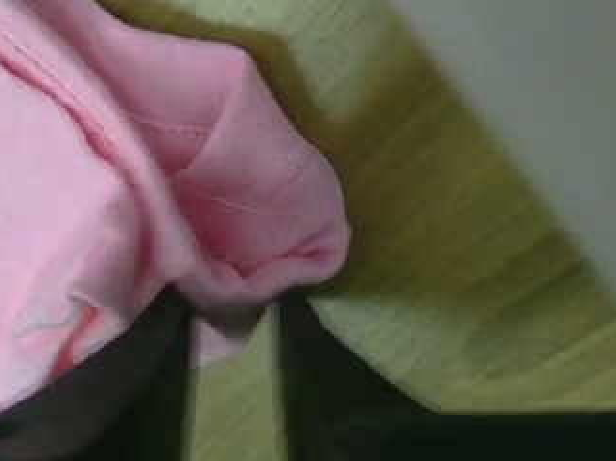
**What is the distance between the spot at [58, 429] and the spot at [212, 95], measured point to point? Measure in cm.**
6.9

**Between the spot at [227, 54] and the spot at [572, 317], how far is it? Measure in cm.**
7.7

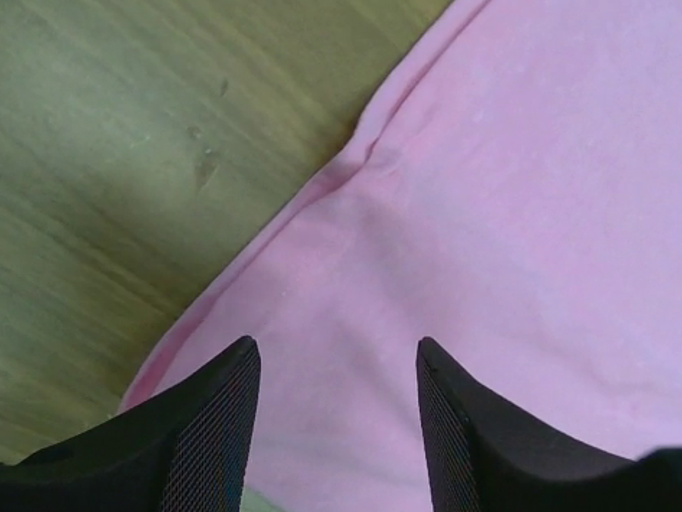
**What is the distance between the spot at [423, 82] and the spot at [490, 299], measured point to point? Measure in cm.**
8.7

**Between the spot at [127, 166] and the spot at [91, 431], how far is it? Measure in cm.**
10.0

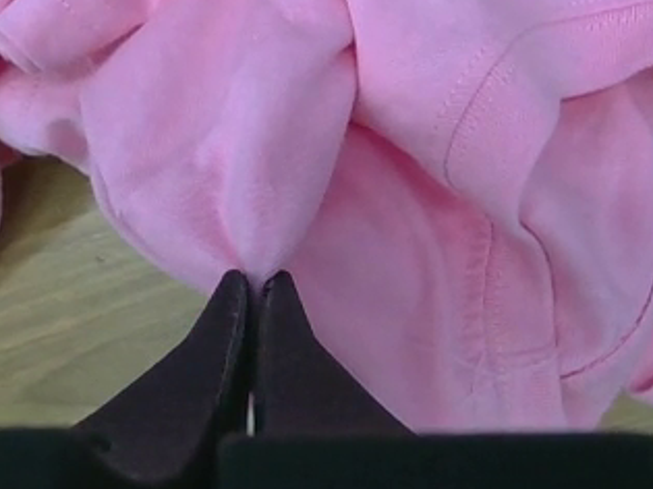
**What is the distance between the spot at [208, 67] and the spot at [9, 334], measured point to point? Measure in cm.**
14.3

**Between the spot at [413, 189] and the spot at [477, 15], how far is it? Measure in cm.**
4.9

